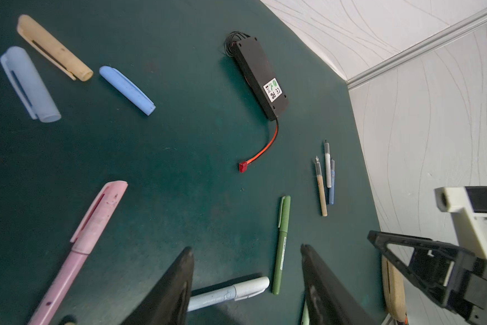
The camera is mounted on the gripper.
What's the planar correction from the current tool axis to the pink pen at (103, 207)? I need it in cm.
left by 12.1 cm / down by 2.4 cm
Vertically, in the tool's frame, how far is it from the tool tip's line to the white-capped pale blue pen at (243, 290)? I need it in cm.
down by 15.5 cm
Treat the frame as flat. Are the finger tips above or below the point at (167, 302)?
above
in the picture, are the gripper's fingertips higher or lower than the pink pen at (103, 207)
lower
